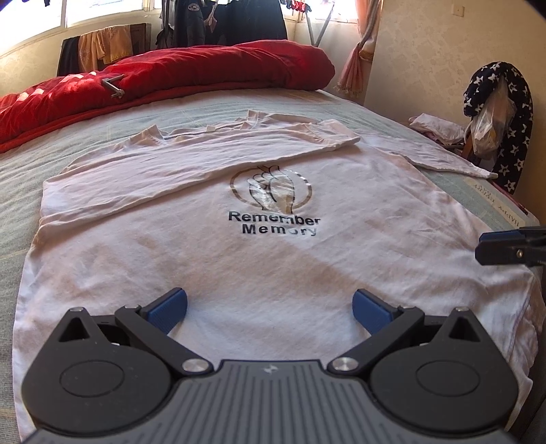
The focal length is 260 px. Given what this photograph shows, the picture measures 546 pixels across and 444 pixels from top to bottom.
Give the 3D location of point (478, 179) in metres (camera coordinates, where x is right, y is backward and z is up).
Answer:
(0.449, -0.403, 0.111)

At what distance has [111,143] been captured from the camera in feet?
1.12

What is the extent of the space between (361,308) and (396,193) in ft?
0.60

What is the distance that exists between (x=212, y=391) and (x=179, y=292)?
3.56 inches

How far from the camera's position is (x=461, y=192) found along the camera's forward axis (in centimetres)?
32.1

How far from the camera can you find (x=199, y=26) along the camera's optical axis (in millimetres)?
1037

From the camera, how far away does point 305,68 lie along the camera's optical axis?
2.441 ft

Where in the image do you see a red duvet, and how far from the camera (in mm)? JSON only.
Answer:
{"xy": [191, 75], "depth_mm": 594}

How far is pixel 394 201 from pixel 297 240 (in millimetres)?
133

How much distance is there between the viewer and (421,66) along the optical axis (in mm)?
1203

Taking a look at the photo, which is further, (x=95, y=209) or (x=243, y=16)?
(x=243, y=16)

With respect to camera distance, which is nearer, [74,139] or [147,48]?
[74,139]

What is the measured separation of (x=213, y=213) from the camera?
0.20m

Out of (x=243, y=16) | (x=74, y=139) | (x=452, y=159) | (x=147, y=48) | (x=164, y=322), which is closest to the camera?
(x=164, y=322)

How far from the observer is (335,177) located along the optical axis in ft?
0.88

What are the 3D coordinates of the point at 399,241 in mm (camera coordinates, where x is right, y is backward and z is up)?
(111, -200, -9)

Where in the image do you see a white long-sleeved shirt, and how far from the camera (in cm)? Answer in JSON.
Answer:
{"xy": [238, 266], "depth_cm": 16.6}

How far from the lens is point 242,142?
1.065ft

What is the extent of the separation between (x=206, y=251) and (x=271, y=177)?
11.5 cm

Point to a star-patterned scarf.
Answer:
[512,136]
